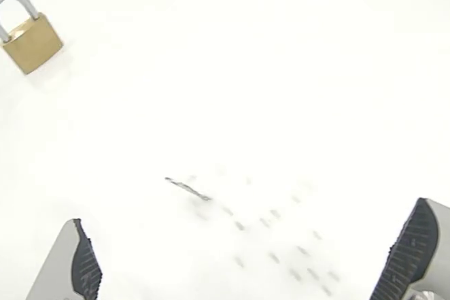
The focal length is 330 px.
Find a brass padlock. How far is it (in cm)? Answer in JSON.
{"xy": [34, 41], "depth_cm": 26.9}
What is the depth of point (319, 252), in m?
0.194
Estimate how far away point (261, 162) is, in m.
0.222
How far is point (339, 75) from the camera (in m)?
0.248
